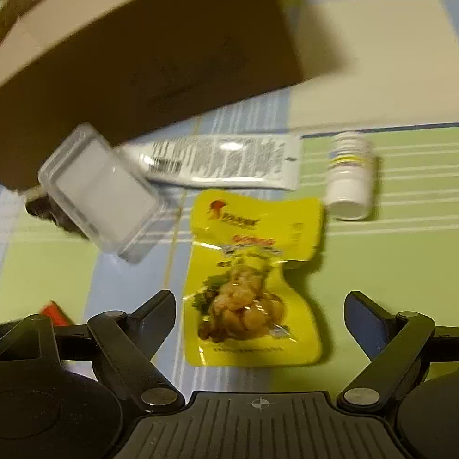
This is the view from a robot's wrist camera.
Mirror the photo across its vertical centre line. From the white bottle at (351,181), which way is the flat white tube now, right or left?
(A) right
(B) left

(A)

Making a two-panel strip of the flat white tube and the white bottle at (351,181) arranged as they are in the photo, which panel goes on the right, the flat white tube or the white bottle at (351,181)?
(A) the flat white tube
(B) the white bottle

(B)

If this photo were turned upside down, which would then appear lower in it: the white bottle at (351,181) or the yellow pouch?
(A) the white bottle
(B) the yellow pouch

(A)

